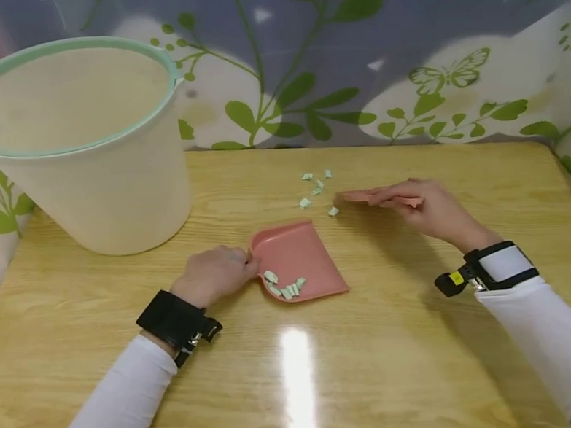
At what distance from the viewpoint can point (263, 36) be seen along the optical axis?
0.52m

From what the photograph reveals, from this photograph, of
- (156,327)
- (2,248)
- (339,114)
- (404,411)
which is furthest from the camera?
(339,114)

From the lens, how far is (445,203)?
0.48 m

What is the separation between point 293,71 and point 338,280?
37.5 cm

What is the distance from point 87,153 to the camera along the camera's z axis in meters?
0.35

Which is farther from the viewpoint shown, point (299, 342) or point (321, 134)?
point (321, 134)

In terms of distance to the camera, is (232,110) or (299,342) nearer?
(299,342)

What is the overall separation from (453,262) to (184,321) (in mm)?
426

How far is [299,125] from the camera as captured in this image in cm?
69.2

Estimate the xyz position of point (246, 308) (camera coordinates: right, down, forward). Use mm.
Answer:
(-58, 153, 541)

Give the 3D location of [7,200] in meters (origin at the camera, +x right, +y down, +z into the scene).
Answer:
(-0.448, -0.024, 0.552)

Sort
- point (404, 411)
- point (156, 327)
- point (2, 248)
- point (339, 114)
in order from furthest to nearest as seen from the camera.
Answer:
point (339, 114)
point (2, 248)
point (404, 411)
point (156, 327)

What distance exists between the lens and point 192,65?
0.55 metres

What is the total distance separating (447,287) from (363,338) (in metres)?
0.14

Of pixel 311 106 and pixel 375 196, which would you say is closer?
pixel 375 196

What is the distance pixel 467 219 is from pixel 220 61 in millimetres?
424

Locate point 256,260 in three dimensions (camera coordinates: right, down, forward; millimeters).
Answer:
(-44, 76, 547)

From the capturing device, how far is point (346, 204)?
26.30 inches

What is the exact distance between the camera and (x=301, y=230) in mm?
620

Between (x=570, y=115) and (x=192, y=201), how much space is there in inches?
27.60

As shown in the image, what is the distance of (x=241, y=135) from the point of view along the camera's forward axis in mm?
702

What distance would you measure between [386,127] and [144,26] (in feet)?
1.53

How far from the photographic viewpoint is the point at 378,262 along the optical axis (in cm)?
60.1
